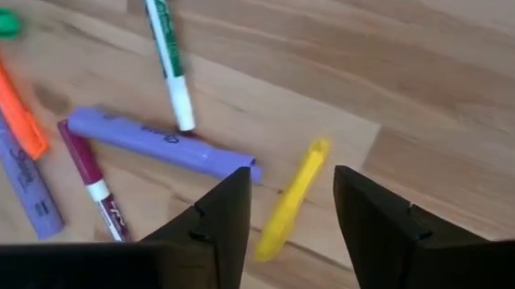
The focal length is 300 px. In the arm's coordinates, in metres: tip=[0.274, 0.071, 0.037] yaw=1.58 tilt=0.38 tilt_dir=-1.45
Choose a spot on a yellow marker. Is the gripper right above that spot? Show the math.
Yellow marker: pixel (289, 202)
Going straight down, the gripper lands at: (323, 130)
Error right in the image: about -0.012 m
Error up in the image: about -0.041 m
Image right, in the arm's axes = (cos(yaw), sin(yaw)) = (cos(1.58), sin(1.58)) = (-0.009, 1.000)
Image up, in the arm's axes = (-sin(yaw), cos(yaw)) = (-1.000, -0.009)
Move = error right * image right + error up * image up = -0.012 * (-0.009, 1.000) + (-0.041) * (-1.000, -0.009) = (0.041, -0.012) m
Target = tip + move = (0.274, 0.071) + (0.041, -0.012) = (0.315, 0.059) m
Length of the move = sqrt(0.041^2 + (-0.012)^2) = 0.043 m
Lined up (within 0.02 m)? 0.043 >= 0.02, so no
